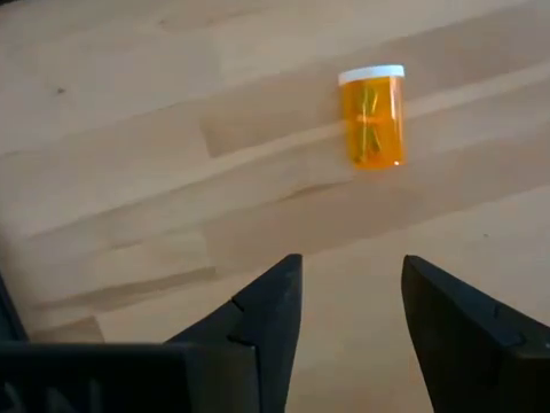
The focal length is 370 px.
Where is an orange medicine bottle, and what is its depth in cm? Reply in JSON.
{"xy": [372, 118], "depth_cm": 28.3}
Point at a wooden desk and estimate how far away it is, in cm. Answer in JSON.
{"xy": [122, 172], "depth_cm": 28.9}
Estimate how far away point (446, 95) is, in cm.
31.0
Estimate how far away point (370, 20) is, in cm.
29.5
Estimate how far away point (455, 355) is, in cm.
7.3
